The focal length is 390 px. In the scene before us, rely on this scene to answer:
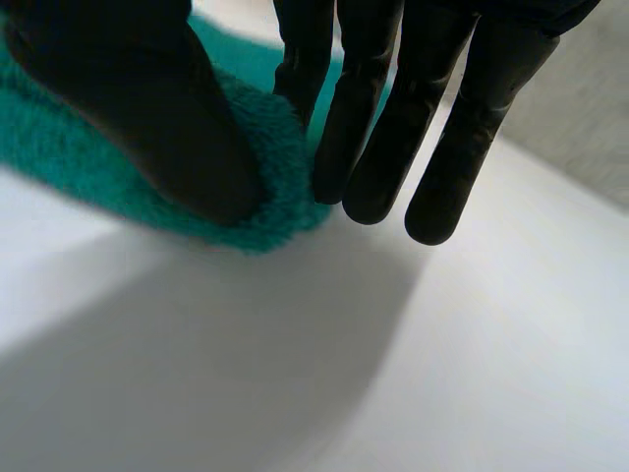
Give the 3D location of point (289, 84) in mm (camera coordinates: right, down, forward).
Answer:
(-9, -59, 152)

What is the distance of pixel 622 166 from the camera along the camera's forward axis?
1.603 ft

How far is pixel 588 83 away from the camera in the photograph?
1.558 feet

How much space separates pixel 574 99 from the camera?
0.487m

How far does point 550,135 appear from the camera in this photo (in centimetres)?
51.3

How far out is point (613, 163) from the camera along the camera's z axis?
0.492 metres

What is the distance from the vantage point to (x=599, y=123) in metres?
0.484

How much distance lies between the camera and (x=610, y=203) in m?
0.504

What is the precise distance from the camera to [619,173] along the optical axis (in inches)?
19.38

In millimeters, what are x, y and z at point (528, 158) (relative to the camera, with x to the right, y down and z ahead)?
(282, -96, 500)

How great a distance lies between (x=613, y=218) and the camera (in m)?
0.448
